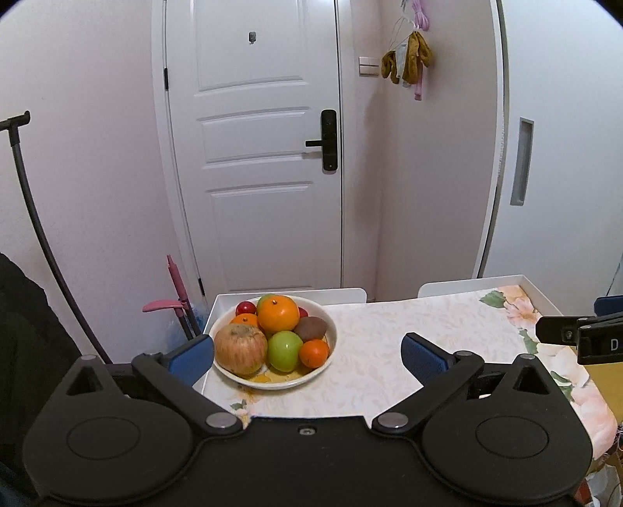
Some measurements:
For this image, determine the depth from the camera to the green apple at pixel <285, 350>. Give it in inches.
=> The camera is 14.7 inches from the green apple at pixel <285, 350>.
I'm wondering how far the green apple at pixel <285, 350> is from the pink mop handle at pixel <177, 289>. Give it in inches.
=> Around 14.1 inches.
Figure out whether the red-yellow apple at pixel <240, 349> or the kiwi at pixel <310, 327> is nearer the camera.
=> The red-yellow apple is closer.
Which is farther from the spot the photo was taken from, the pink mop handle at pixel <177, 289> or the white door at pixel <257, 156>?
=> The white door lies farther out.
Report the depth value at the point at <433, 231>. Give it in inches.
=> 32.1 inches or so.
